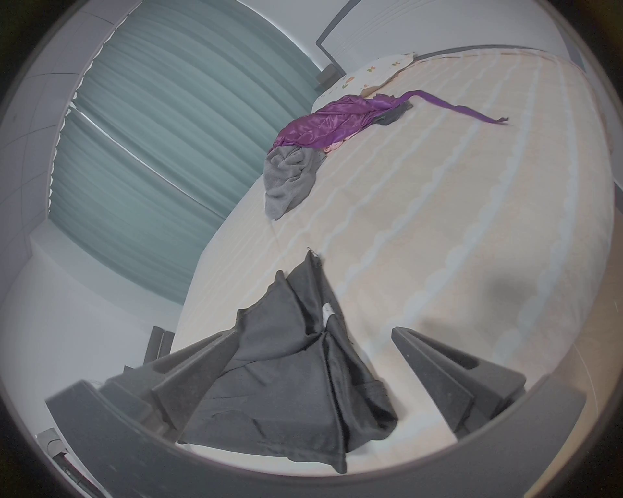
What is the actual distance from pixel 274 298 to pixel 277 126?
1.64 m

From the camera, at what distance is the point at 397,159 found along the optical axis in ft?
0.78

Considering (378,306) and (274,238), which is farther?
(274,238)

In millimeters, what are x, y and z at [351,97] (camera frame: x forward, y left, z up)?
(362, -112, 418)

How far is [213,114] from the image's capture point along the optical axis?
3.629ft

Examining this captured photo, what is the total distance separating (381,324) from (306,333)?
8.3cm

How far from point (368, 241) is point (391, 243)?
3.2cm

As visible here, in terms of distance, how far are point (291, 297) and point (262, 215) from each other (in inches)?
15.79

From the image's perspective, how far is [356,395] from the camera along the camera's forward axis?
0.358ft

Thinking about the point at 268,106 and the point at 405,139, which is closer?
the point at 405,139

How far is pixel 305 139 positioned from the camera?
1.394ft

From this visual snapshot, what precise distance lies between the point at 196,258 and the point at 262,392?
2.16 meters

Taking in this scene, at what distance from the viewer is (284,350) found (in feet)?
0.60

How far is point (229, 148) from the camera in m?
1.32

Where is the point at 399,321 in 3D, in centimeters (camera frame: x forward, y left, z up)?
(13.1, -7.8, -6.4)

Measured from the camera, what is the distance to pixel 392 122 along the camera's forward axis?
1.002 feet

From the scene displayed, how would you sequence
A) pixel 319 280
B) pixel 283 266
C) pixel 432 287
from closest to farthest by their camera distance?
pixel 432 287 → pixel 319 280 → pixel 283 266

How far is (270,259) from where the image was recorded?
0.35m

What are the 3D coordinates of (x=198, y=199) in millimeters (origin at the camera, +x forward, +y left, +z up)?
(1469, 1141, 500)

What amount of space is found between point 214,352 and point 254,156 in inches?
67.55

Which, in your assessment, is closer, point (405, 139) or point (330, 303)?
point (330, 303)

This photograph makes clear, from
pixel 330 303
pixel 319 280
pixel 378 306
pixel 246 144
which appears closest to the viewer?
pixel 378 306

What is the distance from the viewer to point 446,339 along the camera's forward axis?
97 millimetres
